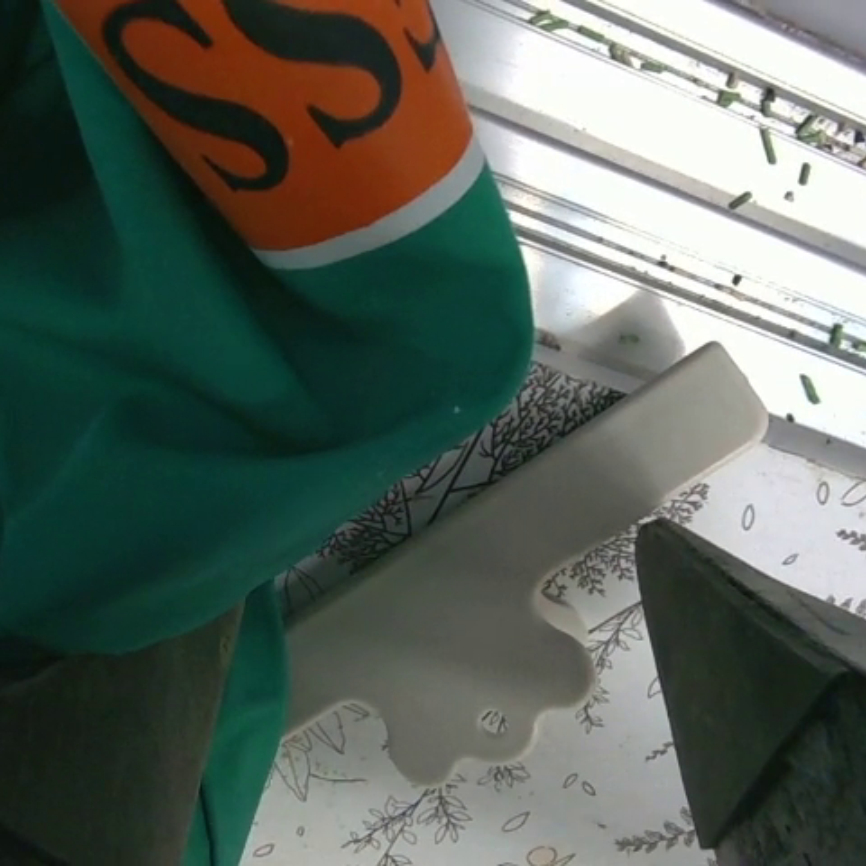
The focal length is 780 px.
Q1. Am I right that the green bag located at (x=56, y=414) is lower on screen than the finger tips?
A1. No.

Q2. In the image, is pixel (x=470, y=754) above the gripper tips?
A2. No.

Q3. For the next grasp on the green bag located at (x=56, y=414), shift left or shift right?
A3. It's left for the green bag located at (x=56, y=414).

